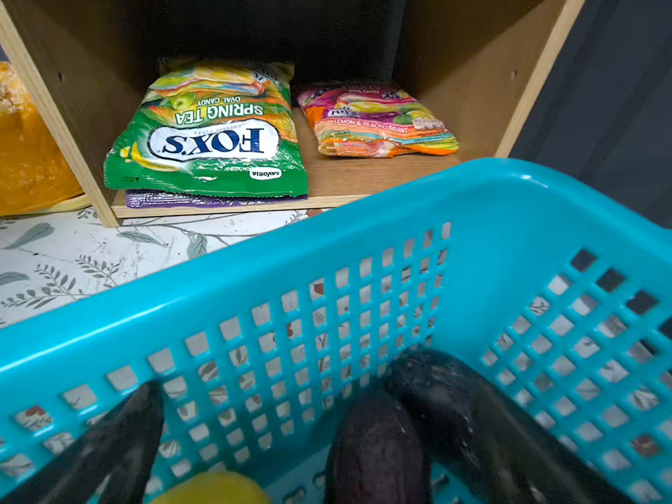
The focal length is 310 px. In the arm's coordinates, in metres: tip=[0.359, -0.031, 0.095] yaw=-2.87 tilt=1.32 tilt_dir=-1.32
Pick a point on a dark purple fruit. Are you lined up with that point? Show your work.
Dark purple fruit: at (376, 451)
Where the gripper would land, going straight down: (307, 472)
Offset right in the image ≈ 0.022 m
Offset up in the image ≈ -0.005 m (measured parallel to the ground, though from here the point appears above the landing spot)
Image right, in the arm's axes = (cos(yaw), sin(yaw)) = (cos(-2.87), sin(-2.87)) = (-0.963, -0.268)
Image up, in the arm's axes = (-sin(yaw), cos(yaw)) = (0.268, -0.963)
Move = offset right * image right + offset up * image up = 0.022 * (-0.963, -0.268) + (-0.005) * (0.268, -0.963) = (-0.023, -0.001) m
New position = tip + move = (0.359, -0.031) + (-0.023, -0.001) = (0.336, -0.032) m
Distance to move = sqrt((-0.023)^2 + (-0.001)^2) = 0.023 m
Lined up (within 0.02 m)? 0.023 >= 0.02, so no
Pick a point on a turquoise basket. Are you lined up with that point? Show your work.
Turquoise basket: at (492, 219)
Where the gripper would land, going straight down: (307, 472)
Offset right in the image ≈ 0.077 m
Offset up in the image ≈ 0.066 m
Image right, in the arm's axes = (cos(yaw), sin(yaw)) = (cos(-2.87), sin(-2.87)) = (-0.963, -0.268)
Image up, in the arm's axes = (-sin(yaw), cos(yaw)) = (0.268, -0.963)
Move = offset right * image right + offset up * image up = 0.077 * (-0.963, -0.268) + 0.066 * (0.268, -0.963) = (-0.056, -0.084) m
New position = tip + move = (0.359, -0.031) + (-0.056, -0.084) = (0.303, -0.115) m
Distance to move = sqrt((-0.056)^2 + (-0.084)^2) = 0.101 m
Lined up (within 0.02 m)? 0.101 >= 0.02, so no
